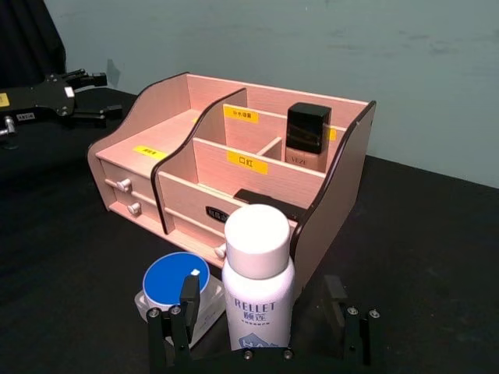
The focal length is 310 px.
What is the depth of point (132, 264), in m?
0.330
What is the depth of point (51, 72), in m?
0.924
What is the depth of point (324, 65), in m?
0.493
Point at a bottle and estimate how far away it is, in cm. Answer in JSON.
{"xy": [259, 268], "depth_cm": 15.6}
